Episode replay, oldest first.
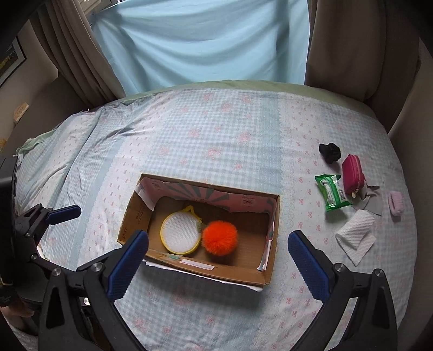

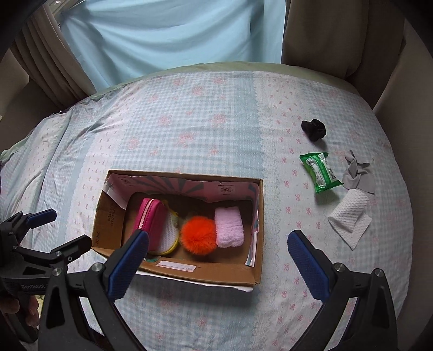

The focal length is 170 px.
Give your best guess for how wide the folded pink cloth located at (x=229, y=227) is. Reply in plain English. That'd be about 5cm.
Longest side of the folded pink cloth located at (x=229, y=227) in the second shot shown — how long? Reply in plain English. 8cm end to end.
